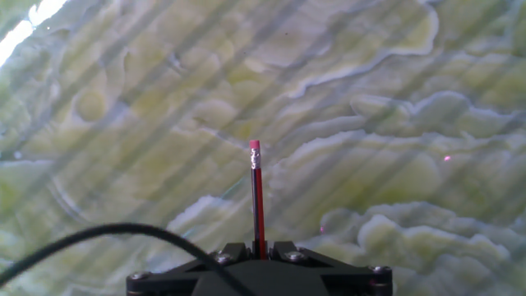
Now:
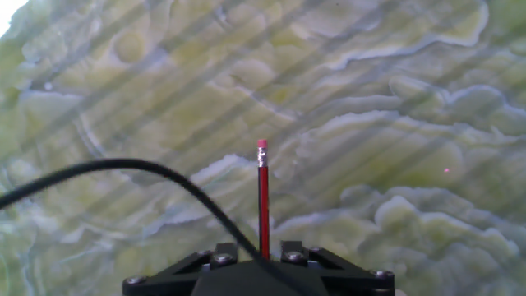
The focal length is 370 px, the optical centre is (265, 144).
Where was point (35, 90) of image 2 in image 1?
[5, 161]
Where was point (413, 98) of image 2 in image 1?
[377, 114]
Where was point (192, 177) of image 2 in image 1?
[169, 224]
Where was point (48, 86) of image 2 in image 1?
[17, 155]
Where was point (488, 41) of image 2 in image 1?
[443, 46]
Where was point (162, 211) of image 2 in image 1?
[145, 263]
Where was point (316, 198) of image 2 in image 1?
[296, 228]
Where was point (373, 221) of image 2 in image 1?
[356, 243]
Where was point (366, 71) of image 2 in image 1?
[326, 95]
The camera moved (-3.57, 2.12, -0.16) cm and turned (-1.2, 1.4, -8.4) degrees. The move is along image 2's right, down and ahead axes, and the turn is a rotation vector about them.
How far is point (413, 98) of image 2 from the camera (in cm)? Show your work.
In image 1: (377, 114)
Lens distortion: small
Without the rotation = (377, 114) rotated by (1.2, -1.4, 8.4) degrees = (371, 122)
Shift in x = 371 - 413 = -42 px
Pixels from centre = 371 - 265 = 106 px
Depth = (focal length * move right - pixels from centre * move ahead) / shift = (370 * (-3.57) - 106 * (-0.16)) / (-42) = (-1320.9 - (-16.96)) / (-42) = -1303.94 / (-42) = 31.0 cm
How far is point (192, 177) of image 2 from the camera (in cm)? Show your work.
In image 1: (169, 224)
Lens distortion: small
Without the rotation = (169, 224) rotated by (1.2, -1.4, 8.4) degrees = (150, 201)
Shift in x = 150 - 192 = -42 px
Pixels from centre = 150 - 265 = -115 px
Depth = (focal length * move right - pixels from centre * move ahead) / shift = (370 * (-3.57) - (-115) * (-0.16)) / (-42) = (-1320.9 - 18.4) / (-42) = -1339.3 / (-42) = 31.9 cm
